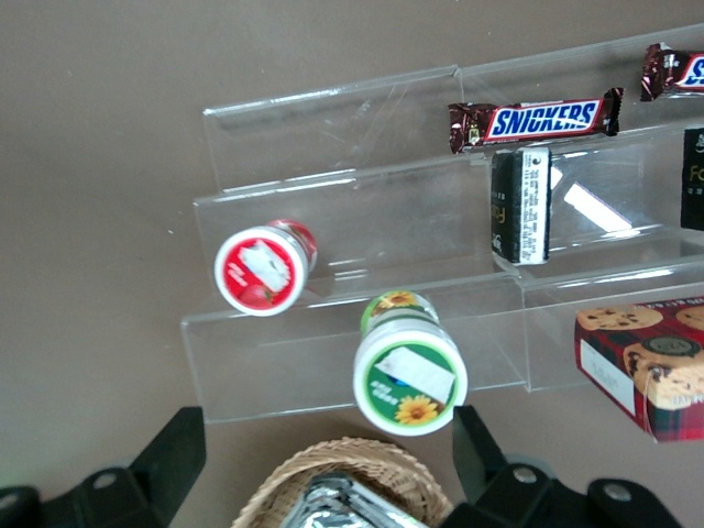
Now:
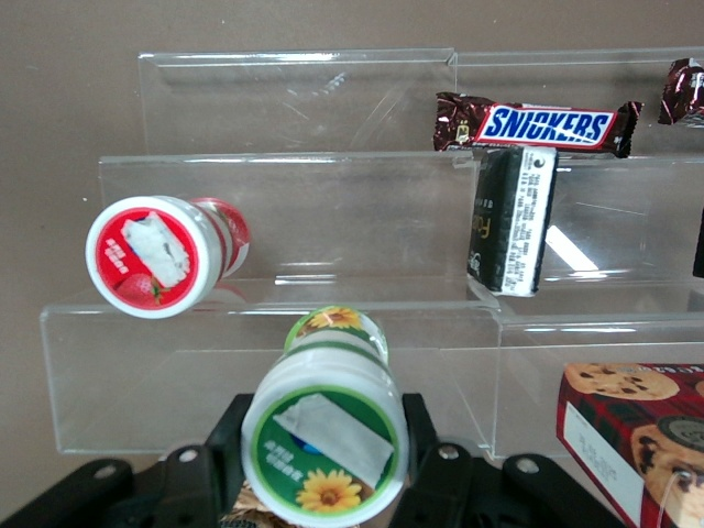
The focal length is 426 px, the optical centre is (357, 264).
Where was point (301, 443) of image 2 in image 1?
[395, 380]
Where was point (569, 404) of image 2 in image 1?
[582, 341]
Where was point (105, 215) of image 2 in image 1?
[225, 246]
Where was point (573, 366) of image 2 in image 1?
[583, 312]
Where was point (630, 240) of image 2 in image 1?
[632, 202]
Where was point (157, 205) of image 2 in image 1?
[261, 234]
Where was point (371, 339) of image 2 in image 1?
[425, 310]
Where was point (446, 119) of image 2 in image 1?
[458, 125]
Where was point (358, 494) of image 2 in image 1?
[435, 409]
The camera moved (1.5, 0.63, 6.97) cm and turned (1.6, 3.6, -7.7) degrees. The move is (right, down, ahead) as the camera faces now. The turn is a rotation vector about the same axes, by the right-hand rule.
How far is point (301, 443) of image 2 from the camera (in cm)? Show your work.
In image 1: (395, 380)
Lens distortion: small
Corrected for the turn = (395, 380) rotated by (-1.6, -3.6, 7.7) degrees = (352, 395)
Disparity in x = 352 - 301 = 51 px
Pixels from centre = 352 - 357 = -5 px
Depth = (focal length * move right - pixels from centre * move ahead) / disparity = (426 * 1.5 - (-5) * 6.97) / 51 = (639 - (-34.85)) / 51 = 673.85 / 51 = 13.2 cm
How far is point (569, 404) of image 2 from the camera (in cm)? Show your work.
In image 1: (582, 341)
Lens distortion: small
Corrected for the turn = (582, 341) rotated by (-1.6, -3.6, 7.7) degrees = (538, 378)
Disparity in x = 538 - 569 = -31 px
Pixels from centre = 538 - 357 = 181 px
Depth = (focal length * move right - pixels from centre * move ahead) / disparity = (426 * 1.5 - 181 * 6.97) / (-31) = (639 - 1261.57) / (-31) = -622.57 / (-31) = 20.1 cm
